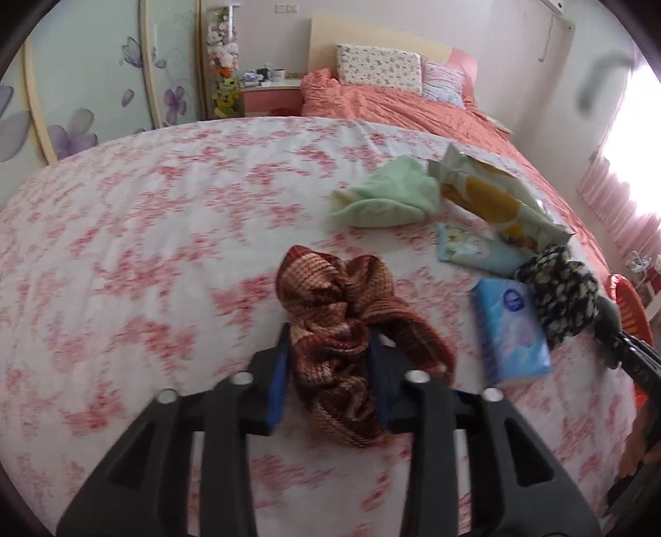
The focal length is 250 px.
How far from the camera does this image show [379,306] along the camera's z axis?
0.11m

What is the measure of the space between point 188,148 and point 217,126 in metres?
0.07

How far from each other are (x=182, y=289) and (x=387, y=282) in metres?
0.12

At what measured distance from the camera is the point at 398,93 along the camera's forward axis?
4.770 ft

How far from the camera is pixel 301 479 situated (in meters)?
0.09

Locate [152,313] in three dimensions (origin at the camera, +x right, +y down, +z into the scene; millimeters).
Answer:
(-111, 27, 130)

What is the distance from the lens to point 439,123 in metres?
1.22

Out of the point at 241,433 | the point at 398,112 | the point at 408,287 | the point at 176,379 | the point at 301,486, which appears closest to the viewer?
the point at 241,433

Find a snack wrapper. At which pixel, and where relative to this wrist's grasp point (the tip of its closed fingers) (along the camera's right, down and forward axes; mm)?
(488, 194), offset (135, -99, 47)

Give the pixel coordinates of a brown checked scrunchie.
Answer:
(331,298)

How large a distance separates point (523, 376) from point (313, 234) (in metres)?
0.17

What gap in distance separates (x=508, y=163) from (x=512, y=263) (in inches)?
12.85

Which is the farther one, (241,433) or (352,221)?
(352,221)

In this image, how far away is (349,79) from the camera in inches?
56.15

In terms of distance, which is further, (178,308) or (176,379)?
(178,308)

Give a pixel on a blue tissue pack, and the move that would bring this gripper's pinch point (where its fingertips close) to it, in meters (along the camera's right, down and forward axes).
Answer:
[512, 331], offset (0.116, 0.003, -0.004)

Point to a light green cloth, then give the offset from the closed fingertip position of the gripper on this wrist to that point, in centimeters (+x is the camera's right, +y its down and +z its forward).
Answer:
(384,198), offset (4.1, -8.7, 4.6)

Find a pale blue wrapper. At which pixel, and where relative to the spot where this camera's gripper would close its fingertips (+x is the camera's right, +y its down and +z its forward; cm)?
(475,248), offset (11.8, -5.2, 4.9)

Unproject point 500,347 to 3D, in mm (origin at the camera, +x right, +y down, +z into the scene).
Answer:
(102, 46, 122)

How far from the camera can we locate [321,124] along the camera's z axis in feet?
1.03

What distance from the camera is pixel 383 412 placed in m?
0.07

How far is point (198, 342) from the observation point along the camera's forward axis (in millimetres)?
126
